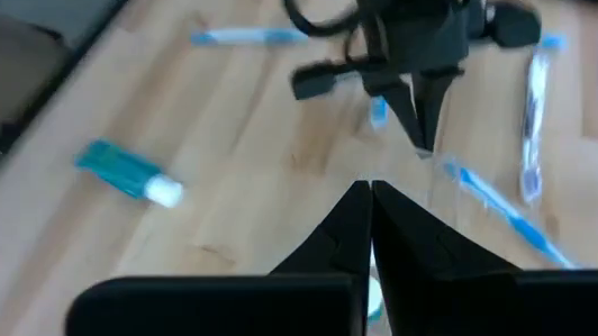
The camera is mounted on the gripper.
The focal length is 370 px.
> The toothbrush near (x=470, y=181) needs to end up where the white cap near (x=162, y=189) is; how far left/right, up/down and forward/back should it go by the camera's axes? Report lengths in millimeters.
269 millimetres left, 2 millimetres down and 39 millimetres back
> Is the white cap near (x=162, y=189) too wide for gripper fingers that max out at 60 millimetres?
No
